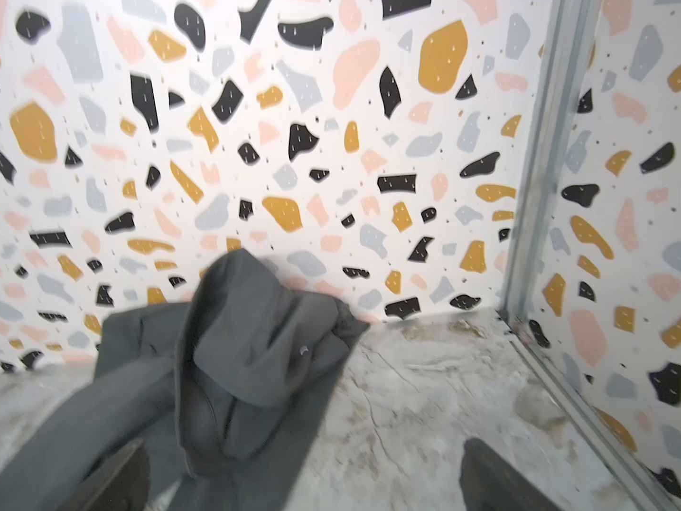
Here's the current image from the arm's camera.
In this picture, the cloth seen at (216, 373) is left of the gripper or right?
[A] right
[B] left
[B]
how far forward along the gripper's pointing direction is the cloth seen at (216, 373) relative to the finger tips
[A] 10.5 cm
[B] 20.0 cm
[B]
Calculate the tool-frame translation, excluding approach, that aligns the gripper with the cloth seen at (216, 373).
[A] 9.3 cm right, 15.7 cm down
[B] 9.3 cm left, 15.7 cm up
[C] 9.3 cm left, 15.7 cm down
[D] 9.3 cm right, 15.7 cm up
[C]
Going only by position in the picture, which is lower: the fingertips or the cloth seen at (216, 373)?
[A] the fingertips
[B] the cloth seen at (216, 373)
[A]
